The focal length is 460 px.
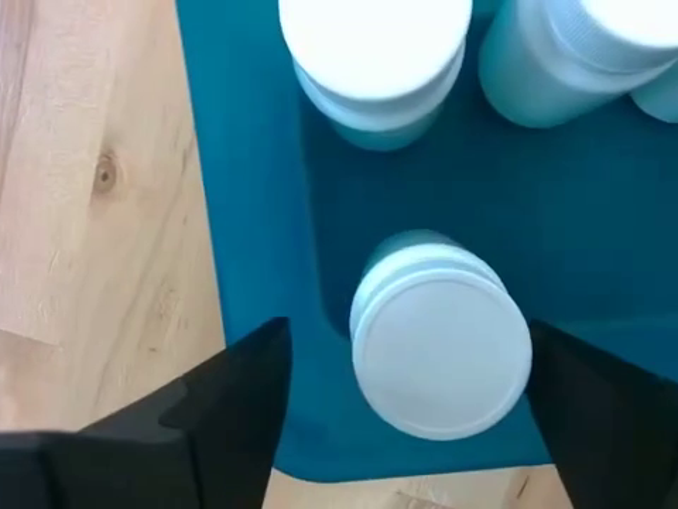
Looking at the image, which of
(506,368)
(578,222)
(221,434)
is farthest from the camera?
(578,222)

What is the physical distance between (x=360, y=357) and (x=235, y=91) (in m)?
0.10

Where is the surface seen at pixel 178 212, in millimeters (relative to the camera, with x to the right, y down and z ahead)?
(-57, -15, 166)

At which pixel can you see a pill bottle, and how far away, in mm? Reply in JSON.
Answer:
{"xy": [439, 351], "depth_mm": 89}

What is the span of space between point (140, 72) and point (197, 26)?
2.9 cm

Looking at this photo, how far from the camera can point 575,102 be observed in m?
0.11

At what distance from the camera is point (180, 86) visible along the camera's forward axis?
0.16m

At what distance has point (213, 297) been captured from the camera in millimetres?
168

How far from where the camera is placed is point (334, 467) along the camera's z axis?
162 mm

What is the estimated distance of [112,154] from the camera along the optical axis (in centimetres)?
16.6

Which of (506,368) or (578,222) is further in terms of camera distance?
(578,222)

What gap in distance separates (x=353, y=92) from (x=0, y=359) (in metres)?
0.18

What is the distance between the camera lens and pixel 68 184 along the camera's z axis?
0.17 meters

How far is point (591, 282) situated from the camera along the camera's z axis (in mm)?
153

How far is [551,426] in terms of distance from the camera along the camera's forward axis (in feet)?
0.29

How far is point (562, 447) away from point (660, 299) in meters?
0.10

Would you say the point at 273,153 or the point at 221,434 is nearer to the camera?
the point at 221,434

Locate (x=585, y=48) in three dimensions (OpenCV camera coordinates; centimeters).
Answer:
(4.8, -4.0, 8.6)
